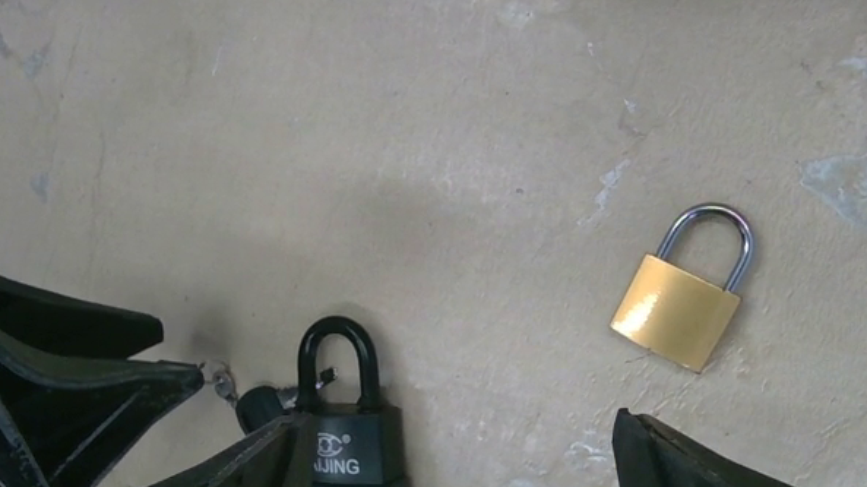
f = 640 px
1. From the camera's viewpoint, should the brass padlock at [682, 303] be moved left or right to close the sideways gap to the black padlock at [345, 440]?
Left.
2. Suppose a bug flipped the camera feed horizontally. Would the black padlock at [345, 440] then show up to the right or left of the brass padlock at [682, 303]?
Right.
